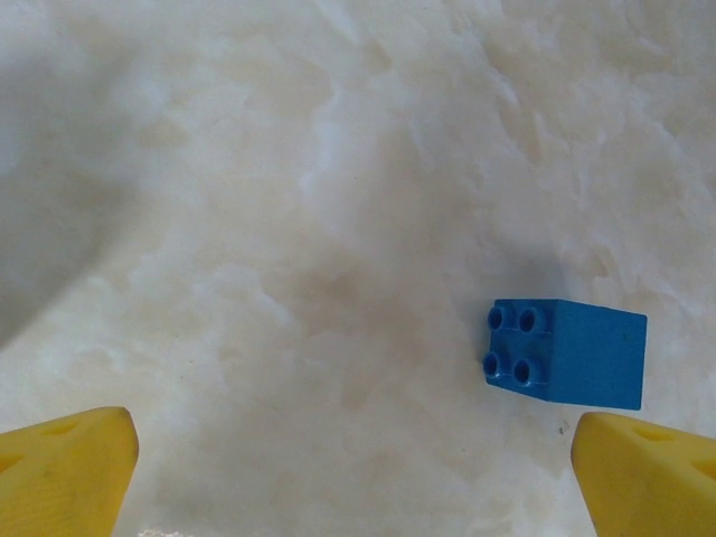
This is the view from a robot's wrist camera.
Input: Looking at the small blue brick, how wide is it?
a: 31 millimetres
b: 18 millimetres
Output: a
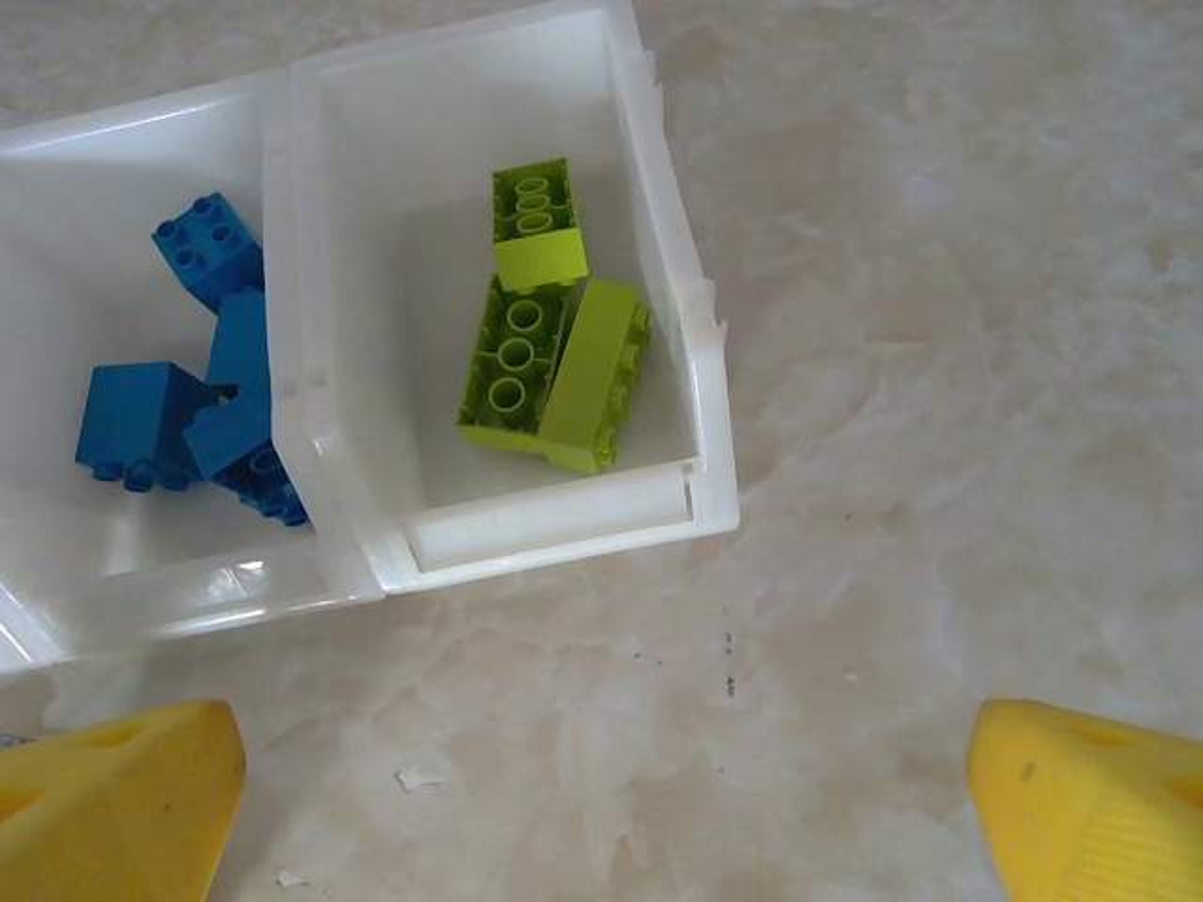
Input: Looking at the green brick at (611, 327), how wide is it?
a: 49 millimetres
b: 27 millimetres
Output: b
